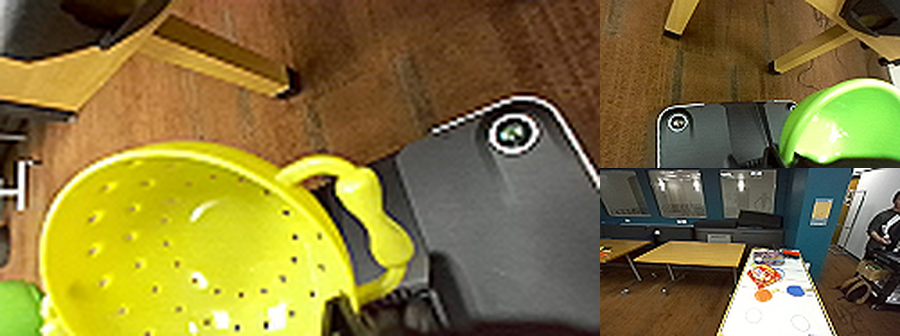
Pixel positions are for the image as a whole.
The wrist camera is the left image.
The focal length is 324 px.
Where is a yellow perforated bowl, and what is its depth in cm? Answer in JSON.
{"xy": [180, 251], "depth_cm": 17.0}
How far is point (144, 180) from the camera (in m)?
0.153
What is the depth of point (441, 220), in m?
0.488
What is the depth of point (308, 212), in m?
0.147
